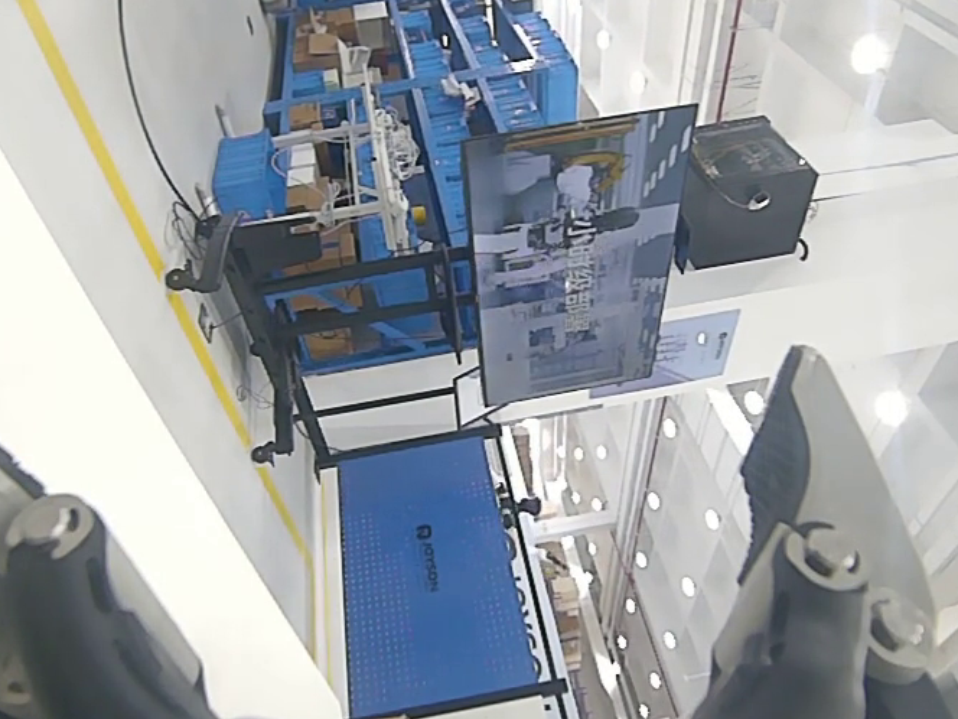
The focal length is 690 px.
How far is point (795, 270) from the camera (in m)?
3.841
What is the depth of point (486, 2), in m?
4.871
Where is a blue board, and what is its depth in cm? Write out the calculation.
Pixel: (427, 585)
Endpoints: (395, 452), (444, 701)
Span in the image = √((444 - 395)² + (701 - 452)²) = 254 px
Real span ≈ 144.4 cm
Distance from the camera = focal length × real span / span in the image = 690 × 144.4 / 254 = 392.3 cm
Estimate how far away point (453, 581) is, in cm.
366.9
